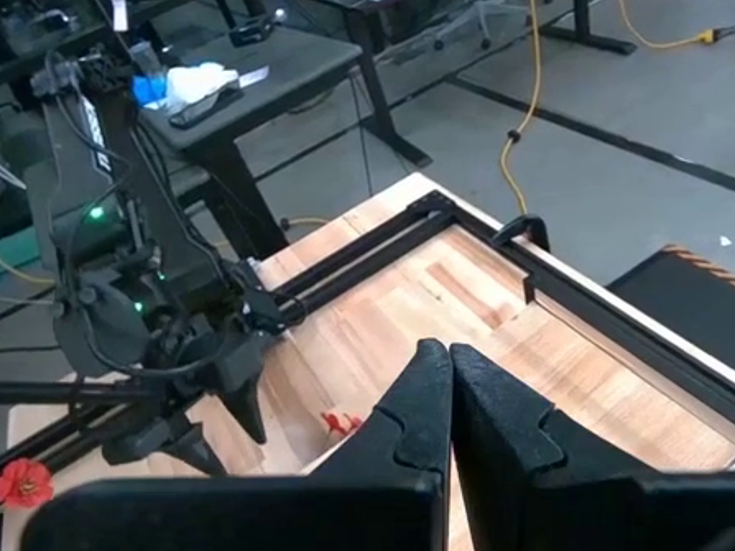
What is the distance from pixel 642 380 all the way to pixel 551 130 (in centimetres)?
248.9

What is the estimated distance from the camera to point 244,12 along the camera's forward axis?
1.556m

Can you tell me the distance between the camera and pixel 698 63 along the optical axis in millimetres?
2646

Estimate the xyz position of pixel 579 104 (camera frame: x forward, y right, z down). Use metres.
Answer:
(2.717, 1.126, -0.906)

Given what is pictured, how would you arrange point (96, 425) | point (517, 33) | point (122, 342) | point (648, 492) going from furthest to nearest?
point (517, 33)
point (96, 425)
point (122, 342)
point (648, 492)

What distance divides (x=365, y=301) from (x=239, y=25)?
1030 mm

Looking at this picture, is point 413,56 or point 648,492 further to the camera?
point 413,56

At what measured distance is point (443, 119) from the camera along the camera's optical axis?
10.041 feet

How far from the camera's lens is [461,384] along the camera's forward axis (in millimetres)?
84

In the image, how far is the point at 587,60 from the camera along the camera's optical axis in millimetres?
3035

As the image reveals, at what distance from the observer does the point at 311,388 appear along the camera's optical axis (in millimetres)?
680

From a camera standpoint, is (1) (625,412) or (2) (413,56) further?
(2) (413,56)

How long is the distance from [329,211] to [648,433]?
2.346 m

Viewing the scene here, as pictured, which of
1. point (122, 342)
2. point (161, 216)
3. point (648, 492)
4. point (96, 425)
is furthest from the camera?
point (96, 425)

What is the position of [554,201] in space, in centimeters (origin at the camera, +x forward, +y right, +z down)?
(221.5, 80.5, -31.7)

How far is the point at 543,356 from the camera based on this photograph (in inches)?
16.86

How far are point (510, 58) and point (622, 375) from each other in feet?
11.217

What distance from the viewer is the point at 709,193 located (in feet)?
6.442

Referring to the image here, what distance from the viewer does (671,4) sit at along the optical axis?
324.4 centimetres

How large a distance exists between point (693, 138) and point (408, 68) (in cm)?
206.6

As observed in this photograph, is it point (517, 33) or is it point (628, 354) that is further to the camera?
point (517, 33)

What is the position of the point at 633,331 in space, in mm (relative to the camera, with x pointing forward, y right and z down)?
(554, 289, 61)

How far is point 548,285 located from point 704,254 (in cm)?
146.1
